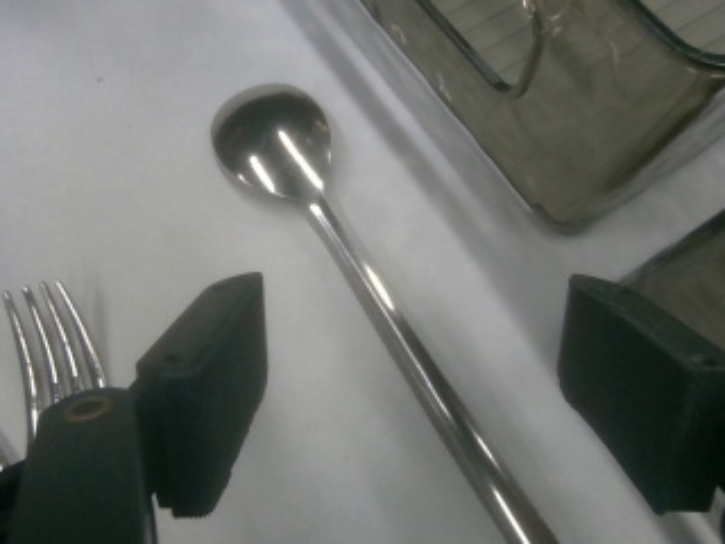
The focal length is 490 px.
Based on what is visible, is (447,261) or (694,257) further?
(447,261)

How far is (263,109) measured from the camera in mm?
170

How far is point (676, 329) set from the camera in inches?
2.92

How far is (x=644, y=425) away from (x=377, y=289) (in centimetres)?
8.8

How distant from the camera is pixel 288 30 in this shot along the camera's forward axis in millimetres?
182

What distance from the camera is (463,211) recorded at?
0.157 metres

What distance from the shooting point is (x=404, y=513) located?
0.430ft

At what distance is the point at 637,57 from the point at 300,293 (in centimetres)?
10.4

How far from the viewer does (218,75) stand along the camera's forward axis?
17.7 centimetres

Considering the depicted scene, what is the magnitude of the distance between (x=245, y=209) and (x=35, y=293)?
0.070 metres

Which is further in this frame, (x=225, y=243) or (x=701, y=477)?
(x=225, y=243)

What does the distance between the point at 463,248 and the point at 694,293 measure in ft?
0.208

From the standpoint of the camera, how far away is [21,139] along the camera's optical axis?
6.77 inches

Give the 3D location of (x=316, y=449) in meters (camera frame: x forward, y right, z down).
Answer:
(0.137, -0.013, 0.049)

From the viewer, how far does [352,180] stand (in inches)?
6.39

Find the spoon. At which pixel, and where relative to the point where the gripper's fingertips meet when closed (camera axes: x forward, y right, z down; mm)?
(343, 236), offset (44, -16, -18)

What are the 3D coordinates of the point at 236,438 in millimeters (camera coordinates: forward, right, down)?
(83, -21, 28)

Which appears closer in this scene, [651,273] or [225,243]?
[651,273]
